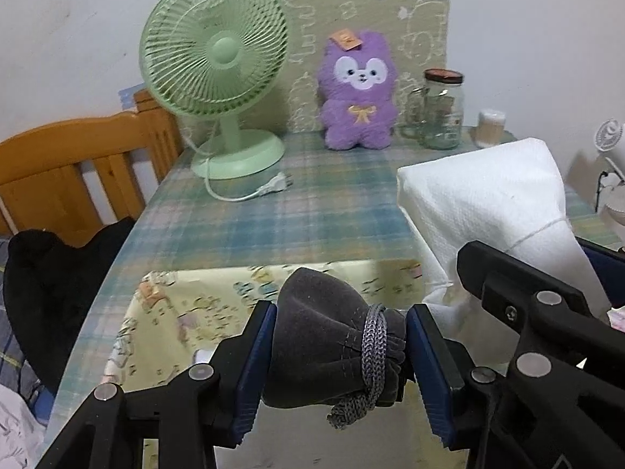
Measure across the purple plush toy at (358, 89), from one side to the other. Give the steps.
Physical span ≈ 12.8 cm
Edges: (320, 91), (393, 89)
Span in the image = √((393 − 320)² + (91 − 89)²) = 73 px
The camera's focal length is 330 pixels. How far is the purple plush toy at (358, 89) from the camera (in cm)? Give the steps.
Depth = focal length × physical span / span in the image = 330 × 12.8 / 73 = 57.9 cm
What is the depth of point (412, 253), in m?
0.364
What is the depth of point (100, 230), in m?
0.712
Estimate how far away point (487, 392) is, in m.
0.066
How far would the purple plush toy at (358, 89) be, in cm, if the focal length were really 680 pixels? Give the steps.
Depth = focal length × physical span / span in the image = 680 × 12.8 / 73 = 119.2 cm
